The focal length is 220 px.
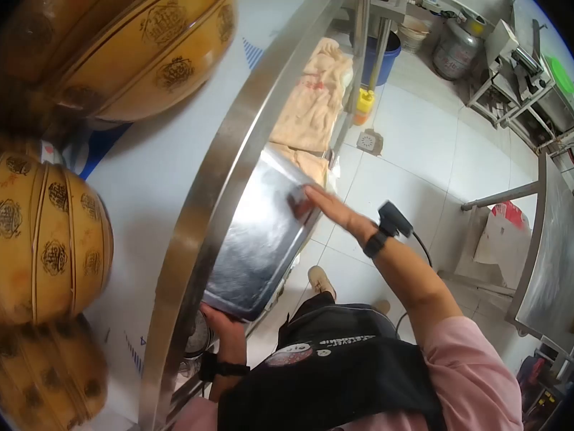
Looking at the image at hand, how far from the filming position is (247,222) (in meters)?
0.430

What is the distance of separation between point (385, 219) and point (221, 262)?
1.040 ft

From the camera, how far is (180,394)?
12.26 inches

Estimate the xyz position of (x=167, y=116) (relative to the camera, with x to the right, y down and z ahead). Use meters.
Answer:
(-0.125, -0.106, 0.192)

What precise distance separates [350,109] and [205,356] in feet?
3.865

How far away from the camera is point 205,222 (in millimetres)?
181

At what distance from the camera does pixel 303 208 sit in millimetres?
487

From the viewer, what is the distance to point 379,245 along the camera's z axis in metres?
0.334

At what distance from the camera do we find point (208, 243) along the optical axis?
7.59 inches

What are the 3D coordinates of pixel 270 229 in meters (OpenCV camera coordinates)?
(-0.035, 0.029, 0.454)

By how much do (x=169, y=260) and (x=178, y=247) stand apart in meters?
0.017

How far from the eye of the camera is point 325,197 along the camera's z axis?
0.390 metres

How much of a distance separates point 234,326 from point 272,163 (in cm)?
34.4

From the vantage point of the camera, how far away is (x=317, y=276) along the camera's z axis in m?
1.161

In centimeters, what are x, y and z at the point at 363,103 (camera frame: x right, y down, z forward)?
(41.2, -59.1, 101.3)

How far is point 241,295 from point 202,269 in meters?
0.262

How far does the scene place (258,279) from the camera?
451mm
